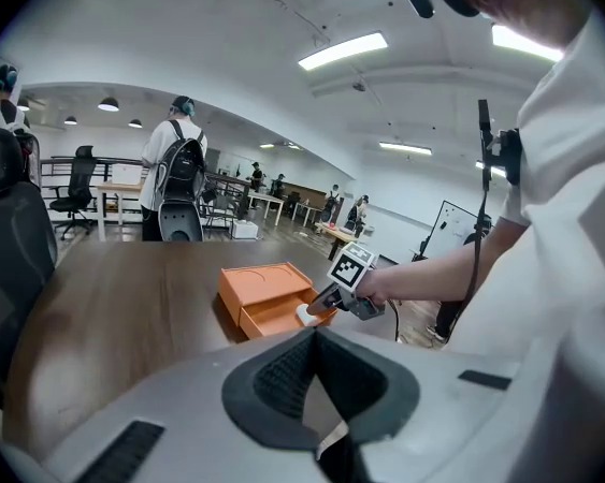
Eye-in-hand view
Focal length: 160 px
in the picture how much farther away the surface at (271,133) is than the box @ (265,291)
Round it. Don't guess: give 'None' if it isn't shown.
2.8 m
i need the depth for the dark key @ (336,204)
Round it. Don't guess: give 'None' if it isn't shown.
None
